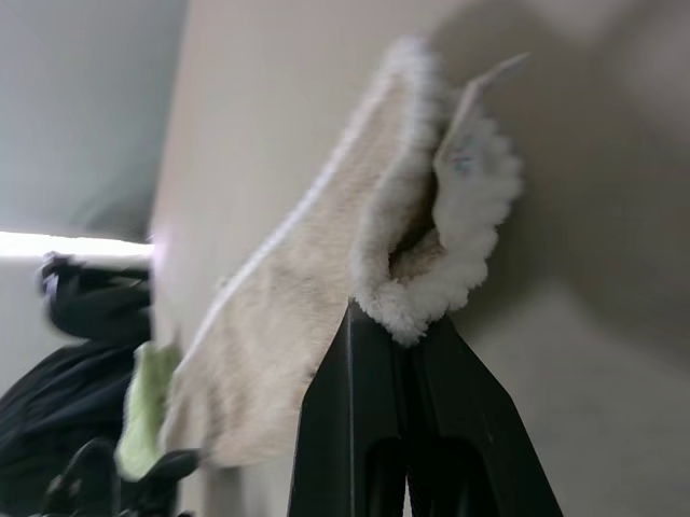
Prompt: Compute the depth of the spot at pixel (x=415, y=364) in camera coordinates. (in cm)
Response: That's 6.7 centimetres.

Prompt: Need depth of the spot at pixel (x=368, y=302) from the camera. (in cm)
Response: Its depth is about 7.4 centimetres.

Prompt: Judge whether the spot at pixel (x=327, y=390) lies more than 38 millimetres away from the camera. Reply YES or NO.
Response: YES

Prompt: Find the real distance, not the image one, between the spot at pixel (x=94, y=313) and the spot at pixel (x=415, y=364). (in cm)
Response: Best guess: 103.2 centimetres.

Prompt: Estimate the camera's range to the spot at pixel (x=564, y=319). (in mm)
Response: Close to 98 millimetres.

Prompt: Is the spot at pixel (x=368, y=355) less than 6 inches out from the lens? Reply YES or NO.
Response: YES

